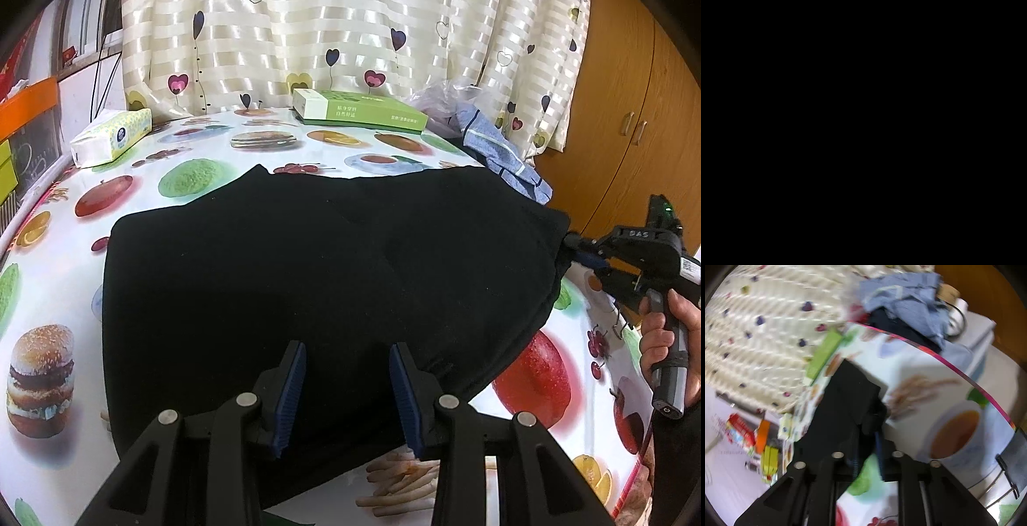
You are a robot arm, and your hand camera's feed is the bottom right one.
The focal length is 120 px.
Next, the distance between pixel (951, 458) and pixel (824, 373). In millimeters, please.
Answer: 412 millimetres
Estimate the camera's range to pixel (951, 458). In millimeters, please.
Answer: 70 millimetres
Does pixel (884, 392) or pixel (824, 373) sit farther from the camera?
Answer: pixel (824, 373)
